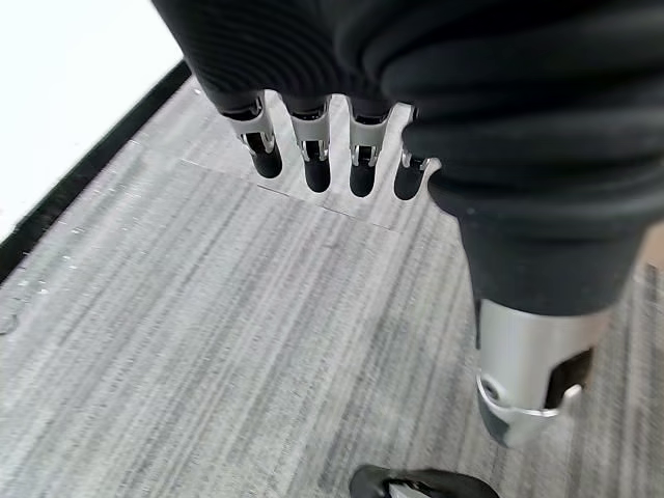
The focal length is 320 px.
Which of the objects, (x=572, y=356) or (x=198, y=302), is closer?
(x=572, y=356)

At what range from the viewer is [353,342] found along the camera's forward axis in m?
0.51

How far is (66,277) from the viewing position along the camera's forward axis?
1.949ft

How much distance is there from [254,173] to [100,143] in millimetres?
342

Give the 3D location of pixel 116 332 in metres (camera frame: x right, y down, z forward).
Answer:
(-0.369, 0.109, 0.541)

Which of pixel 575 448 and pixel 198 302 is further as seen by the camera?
pixel 198 302

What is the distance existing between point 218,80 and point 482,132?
68 mm

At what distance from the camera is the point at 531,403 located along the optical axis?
0.07 m

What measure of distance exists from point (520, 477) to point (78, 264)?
79.3cm

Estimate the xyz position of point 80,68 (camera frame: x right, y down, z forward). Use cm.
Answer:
(-49.7, -38.2, 62.0)

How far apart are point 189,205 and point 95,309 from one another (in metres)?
0.25

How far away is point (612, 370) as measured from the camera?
1.504 feet

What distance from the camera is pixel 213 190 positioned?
66.4 cm

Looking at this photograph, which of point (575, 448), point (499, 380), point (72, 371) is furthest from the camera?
point (72, 371)

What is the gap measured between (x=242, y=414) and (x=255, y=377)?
0.176 feet

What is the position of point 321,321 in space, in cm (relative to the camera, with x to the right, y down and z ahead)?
(-2.8, 8.8, 52.6)

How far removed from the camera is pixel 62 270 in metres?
0.60

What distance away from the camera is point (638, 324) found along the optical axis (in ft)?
1.58

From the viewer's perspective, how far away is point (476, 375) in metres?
0.47

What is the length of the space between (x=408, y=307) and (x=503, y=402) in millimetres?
456

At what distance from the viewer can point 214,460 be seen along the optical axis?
1.476 feet

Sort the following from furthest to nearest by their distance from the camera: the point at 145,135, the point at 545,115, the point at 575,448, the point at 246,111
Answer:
the point at 145,135 > the point at 575,448 > the point at 246,111 > the point at 545,115

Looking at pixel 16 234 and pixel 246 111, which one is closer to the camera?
pixel 246 111
